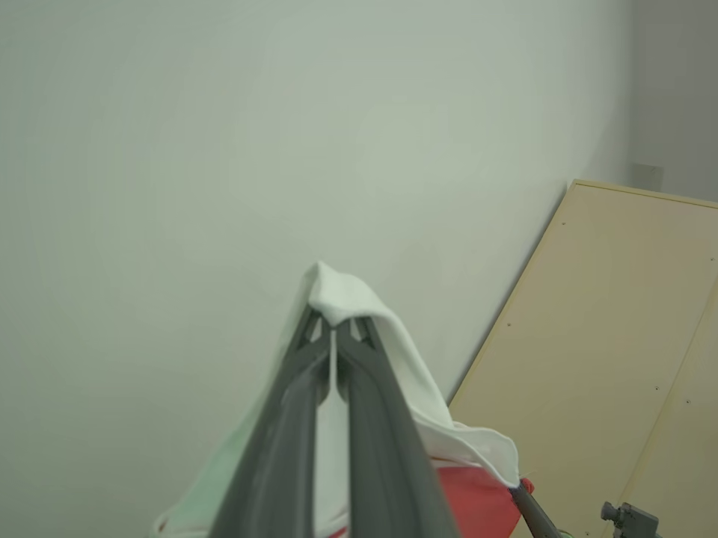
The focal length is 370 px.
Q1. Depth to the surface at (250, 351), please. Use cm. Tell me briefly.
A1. Close to 65.8 cm.

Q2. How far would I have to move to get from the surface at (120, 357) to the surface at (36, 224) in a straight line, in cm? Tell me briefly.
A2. roughly 21.8 cm

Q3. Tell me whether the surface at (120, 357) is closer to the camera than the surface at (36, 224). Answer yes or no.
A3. No.

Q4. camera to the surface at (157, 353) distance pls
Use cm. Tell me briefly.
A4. The depth is 54.1 cm.

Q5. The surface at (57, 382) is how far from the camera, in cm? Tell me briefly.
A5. 45.9 cm.

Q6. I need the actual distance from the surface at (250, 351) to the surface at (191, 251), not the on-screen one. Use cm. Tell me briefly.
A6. Just about 22.3 cm.

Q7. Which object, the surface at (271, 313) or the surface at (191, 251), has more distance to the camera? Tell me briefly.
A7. Farther: the surface at (271, 313)

